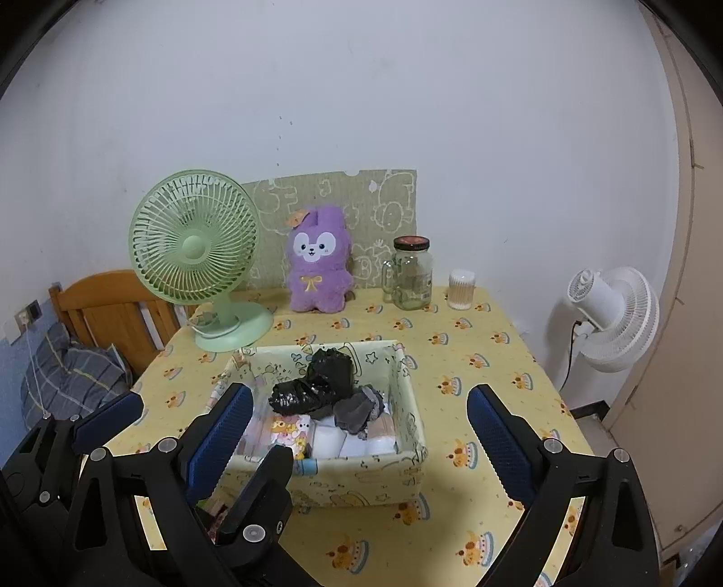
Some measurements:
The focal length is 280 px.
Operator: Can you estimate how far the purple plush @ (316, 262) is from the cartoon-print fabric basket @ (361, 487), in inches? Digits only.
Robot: 16.8
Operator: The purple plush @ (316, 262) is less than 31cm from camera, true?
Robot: no
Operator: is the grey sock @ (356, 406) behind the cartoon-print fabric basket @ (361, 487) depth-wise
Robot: yes
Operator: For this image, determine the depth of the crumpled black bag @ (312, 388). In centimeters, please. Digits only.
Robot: 28.0
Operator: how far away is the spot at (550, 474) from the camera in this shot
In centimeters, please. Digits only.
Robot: 5.2
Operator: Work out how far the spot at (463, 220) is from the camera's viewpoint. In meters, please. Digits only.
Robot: 0.587
